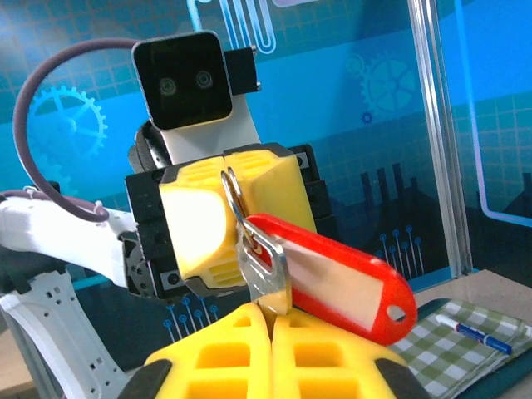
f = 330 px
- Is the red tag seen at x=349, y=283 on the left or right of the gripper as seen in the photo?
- From the hand's current position, the red tag seen at x=349, y=283 is to the right.
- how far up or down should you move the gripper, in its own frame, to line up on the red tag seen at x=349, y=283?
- Measured in the wrist cam image, the red tag seen at x=349, y=283's vertical distance from the end effector's aim line is 0.025 m up.
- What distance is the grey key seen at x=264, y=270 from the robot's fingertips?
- The grey key seen at x=264, y=270 lies roughly 0.023 m from the fingertips.
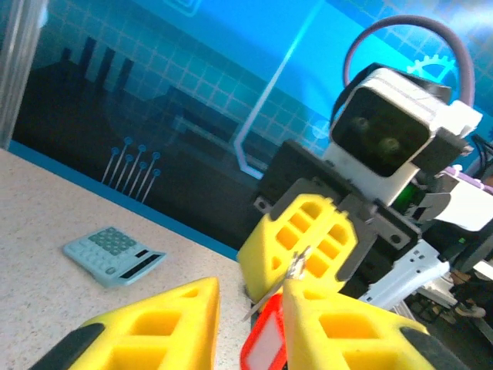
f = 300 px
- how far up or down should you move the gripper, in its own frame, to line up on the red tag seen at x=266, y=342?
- Measured in the wrist cam image, the red tag seen at x=266, y=342's vertical distance from the end effector's aim line is 0.024 m down.
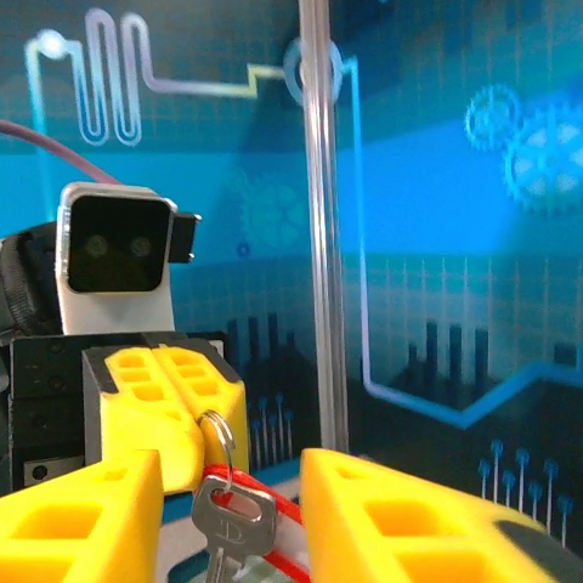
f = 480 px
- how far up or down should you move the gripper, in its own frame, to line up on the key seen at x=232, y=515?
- Measured in the wrist cam image, the key seen at x=232, y=515's vertical distance from the end effector's aim line is 0.036 m down.
